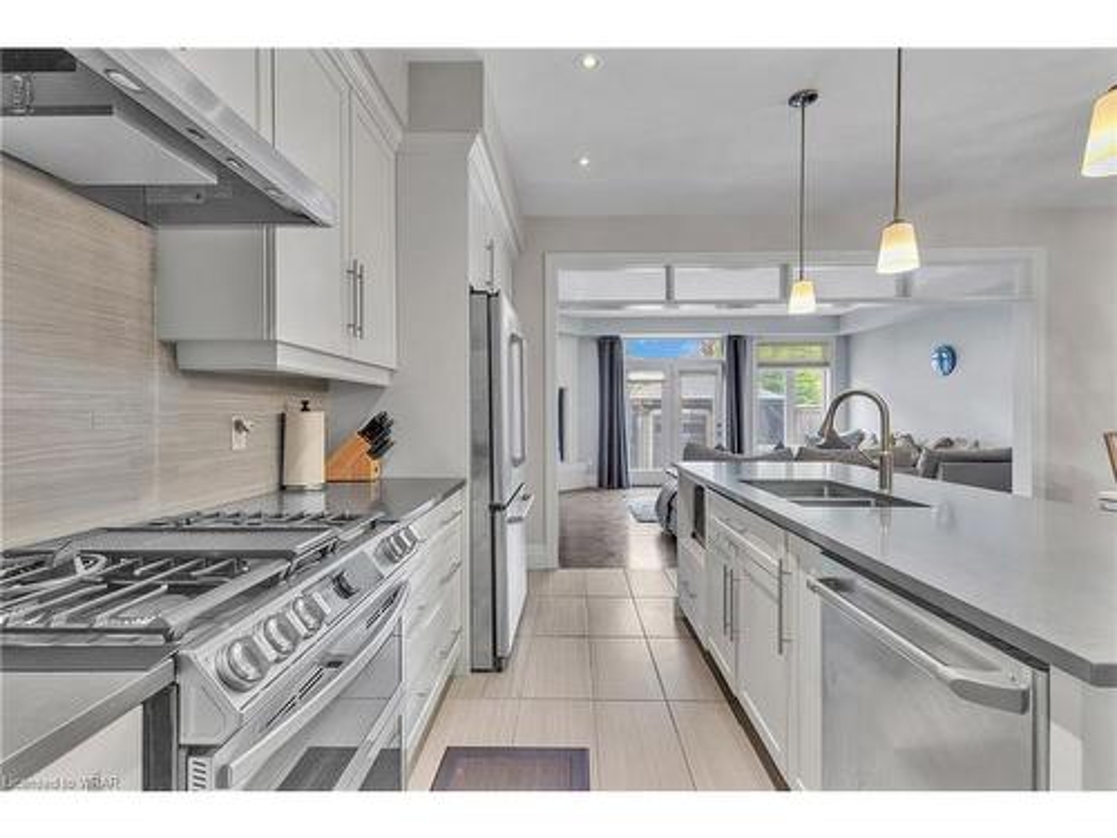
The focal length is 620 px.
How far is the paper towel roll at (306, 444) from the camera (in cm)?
238.5
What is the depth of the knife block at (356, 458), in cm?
265.6
